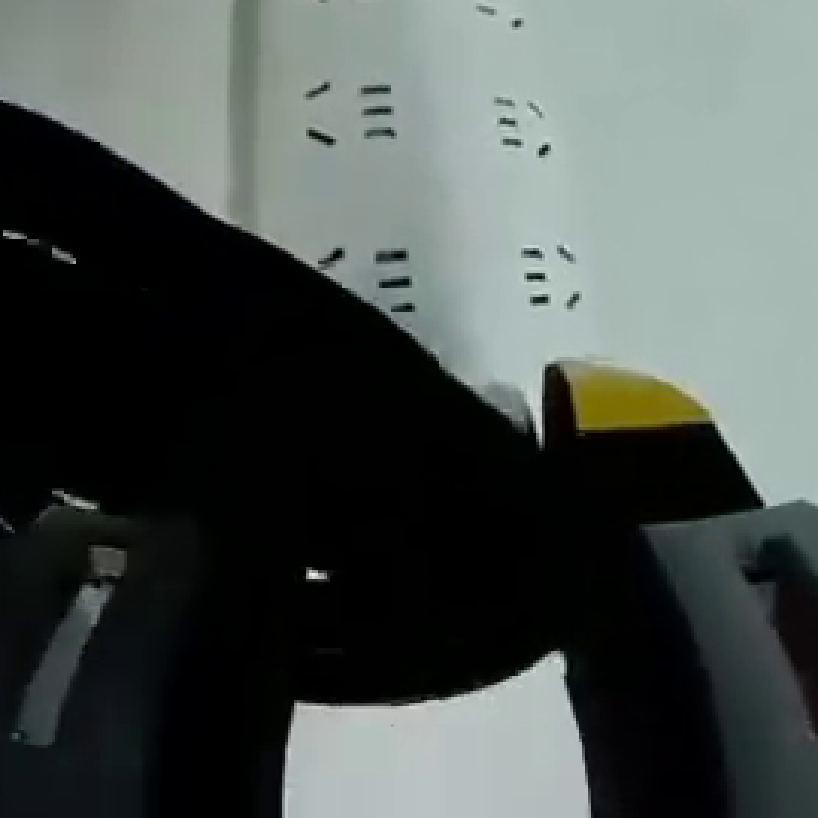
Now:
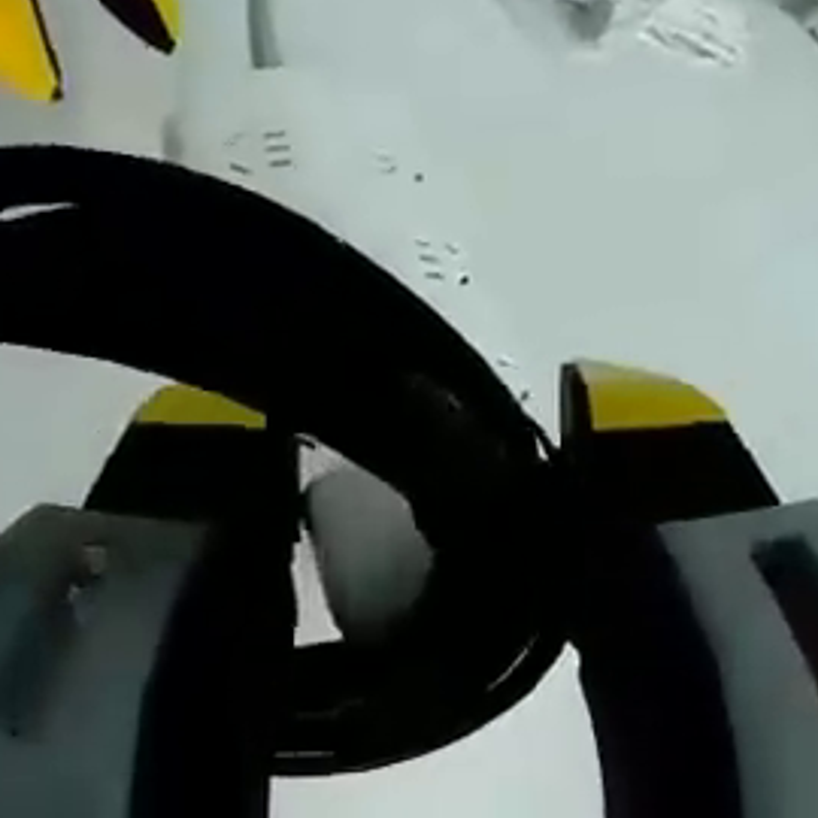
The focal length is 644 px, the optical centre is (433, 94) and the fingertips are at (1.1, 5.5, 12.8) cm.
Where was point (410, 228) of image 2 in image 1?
[496, 83]
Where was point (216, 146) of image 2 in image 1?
out of view
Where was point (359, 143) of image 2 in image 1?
out of view
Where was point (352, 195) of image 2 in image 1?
[441, 36]
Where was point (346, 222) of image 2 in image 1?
[429, 68]
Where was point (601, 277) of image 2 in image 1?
[684, 167]
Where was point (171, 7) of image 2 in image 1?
out of view
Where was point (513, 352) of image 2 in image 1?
[573, 244]
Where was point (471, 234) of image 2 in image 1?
[559, 100]
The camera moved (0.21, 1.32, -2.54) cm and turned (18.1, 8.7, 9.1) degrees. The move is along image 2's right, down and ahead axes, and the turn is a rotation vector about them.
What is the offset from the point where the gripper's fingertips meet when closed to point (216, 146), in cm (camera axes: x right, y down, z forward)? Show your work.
Match in image 1: out of view, so can't triangulate
Depth by eye ≈ 22.5 cm
Right of the camera ≈ -7.9 cm
Down from the camera ≈ 1.9 cm
From the fingertips = (right, down, depth) - fingertips = (-7.9, 1.9, 22.5) - (1.1, 5.5, 12.8) = (-9.0, -3.6, 9.7) cm
Between the fingers? no
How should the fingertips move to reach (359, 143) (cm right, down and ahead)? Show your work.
Match in image 1: out of view, so can't triangulate
Depth by eye ≈ 25.0 cm
Right of the camera = (x - centre x) · depth / focal length = (359 - 433) · 25.0 / 644 = -2.9 cm
Down from the camera = (y - centre y) · depth / focal length = (143 - 94) · 25.0 / 644 = 1.9 cm
From the fingertips = (right, down, depth) - fingertips = (-2.9, 1.9, 25.0) - (1.1, 5.5, 12.8) = (-4.0, -3.6, 12.2) cm
Between the fingers? no
